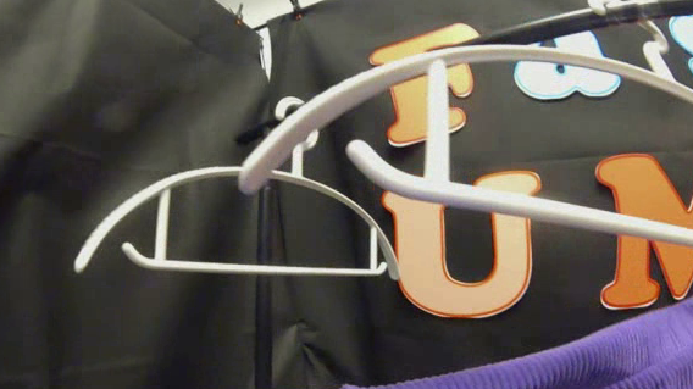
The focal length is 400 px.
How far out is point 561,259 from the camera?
1.946 ft

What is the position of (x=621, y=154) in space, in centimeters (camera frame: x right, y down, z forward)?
(49.8, -9.3, 57.3)

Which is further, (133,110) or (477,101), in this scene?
(477,101)

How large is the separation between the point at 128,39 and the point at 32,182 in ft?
1.226

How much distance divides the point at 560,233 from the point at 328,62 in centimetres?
69.0

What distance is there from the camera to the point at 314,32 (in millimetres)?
990

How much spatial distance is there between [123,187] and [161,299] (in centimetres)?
21.7

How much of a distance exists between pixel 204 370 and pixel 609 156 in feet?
2.778

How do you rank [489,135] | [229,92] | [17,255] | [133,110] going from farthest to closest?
[229,92]
[489,135]
[133,110]
[17,255]

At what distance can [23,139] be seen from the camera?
387 mm

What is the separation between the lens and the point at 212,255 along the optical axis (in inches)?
27.32

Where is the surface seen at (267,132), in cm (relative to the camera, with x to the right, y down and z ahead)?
(-8.0, -7.4, 39.4)

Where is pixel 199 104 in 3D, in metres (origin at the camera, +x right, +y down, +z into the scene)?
(-0.300, -0.220, 0.755)

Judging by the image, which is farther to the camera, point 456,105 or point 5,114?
point 456,105

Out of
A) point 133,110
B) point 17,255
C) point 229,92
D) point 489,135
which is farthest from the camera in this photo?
point 229,92

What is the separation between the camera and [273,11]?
1.097 meters

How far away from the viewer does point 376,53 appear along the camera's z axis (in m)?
0.874

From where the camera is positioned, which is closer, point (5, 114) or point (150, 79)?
point (5, 114)

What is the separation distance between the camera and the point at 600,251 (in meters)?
0.560

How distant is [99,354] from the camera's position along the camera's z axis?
0.428 m

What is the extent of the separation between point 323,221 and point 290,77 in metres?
0.450

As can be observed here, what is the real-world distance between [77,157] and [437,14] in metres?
0.829

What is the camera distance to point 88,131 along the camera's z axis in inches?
19.44
